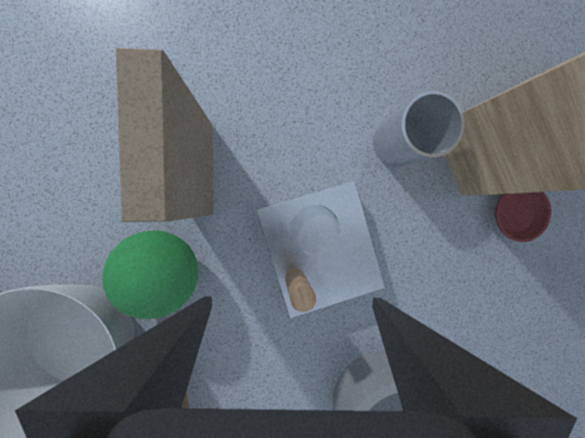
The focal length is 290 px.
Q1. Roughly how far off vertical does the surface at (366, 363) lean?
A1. About 0°

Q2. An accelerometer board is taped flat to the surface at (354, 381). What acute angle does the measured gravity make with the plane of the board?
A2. About 0°

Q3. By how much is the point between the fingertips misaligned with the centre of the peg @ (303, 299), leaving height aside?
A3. About 1.0 in

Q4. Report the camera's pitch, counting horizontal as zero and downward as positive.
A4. About 84°

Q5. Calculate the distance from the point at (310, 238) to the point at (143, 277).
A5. About 5.1 in

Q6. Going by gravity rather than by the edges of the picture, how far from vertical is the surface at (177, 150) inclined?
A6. About 0°

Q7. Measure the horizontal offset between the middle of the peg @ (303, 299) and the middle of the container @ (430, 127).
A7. About 6.0 in

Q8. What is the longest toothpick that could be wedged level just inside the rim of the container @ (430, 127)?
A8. About 1.7 in

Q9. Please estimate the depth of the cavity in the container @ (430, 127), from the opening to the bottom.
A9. About 2.0 in

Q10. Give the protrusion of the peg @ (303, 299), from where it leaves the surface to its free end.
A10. About 2.1 in

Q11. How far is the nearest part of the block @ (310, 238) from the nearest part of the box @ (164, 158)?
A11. About 1.5 in

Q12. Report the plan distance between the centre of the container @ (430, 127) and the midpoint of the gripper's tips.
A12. About 5.7 in

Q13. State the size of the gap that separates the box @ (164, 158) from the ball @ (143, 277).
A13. About 0.6 in

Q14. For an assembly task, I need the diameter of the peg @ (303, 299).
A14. About 0.7 in

